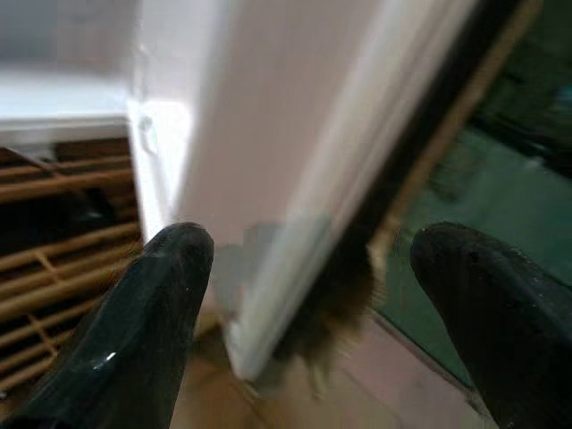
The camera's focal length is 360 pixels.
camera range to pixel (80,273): 524 millimeters
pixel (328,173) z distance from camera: 129 millimeters
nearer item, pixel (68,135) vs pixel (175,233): pixel (175,233)
